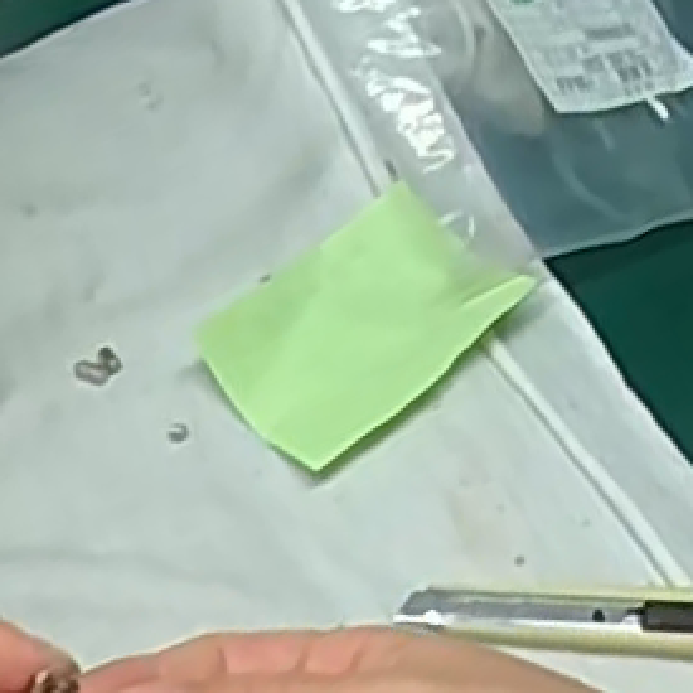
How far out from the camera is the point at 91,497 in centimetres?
41.0

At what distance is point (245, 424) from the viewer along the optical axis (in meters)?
0.42

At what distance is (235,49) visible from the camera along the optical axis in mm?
484

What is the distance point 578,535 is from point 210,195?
16.2 cm

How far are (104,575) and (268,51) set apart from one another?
191 millimetres

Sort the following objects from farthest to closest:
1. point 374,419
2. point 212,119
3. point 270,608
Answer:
point 212,119 > point 374,419 > point 270,608

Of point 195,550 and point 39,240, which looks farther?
point 39,240

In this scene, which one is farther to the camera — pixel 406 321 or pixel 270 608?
pixel 406 321

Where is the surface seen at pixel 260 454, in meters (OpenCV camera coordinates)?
(-0.025, 0.032, 0.421)

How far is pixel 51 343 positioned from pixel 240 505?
8.2 centimetres

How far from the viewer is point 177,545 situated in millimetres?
399

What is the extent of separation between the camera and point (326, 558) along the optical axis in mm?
397

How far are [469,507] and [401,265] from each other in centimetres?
8.9

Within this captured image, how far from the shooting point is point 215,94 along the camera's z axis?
0.48 m

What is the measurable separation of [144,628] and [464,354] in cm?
13.0

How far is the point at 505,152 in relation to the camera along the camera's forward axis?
0.48m

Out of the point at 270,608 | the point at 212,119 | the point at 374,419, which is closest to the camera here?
the point at 270,608

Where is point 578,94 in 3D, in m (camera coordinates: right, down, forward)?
(0.080, -0.086, 0.495)

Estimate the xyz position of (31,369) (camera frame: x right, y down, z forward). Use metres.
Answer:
(-0.096, 0.007, 0.435)

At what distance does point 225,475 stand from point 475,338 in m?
0.09

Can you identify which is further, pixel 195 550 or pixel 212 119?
pixel 212 119

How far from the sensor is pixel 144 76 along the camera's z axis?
0.48 meters

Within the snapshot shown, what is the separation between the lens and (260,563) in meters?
0.40
